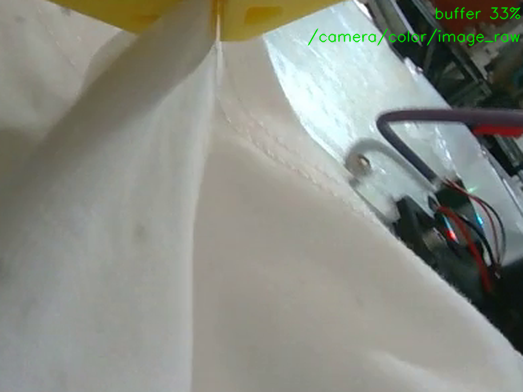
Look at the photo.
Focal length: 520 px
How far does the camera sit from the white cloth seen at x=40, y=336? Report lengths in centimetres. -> 7.6 cm
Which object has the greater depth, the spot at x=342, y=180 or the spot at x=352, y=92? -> the spot at x=352, y=92
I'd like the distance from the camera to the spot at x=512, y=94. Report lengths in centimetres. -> 359.1 cm
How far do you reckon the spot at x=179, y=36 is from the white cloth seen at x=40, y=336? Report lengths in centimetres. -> 5.2 cm
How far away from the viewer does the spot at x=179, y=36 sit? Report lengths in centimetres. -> 8.4 cm
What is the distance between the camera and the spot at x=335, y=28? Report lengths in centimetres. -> 45.2 cm
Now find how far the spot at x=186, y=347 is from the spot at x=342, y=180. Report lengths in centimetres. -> 15.1 cm
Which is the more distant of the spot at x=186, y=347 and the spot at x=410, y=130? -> the spot at x=410, y=130
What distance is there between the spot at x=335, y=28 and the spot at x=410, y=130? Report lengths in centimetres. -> 10.6 cm
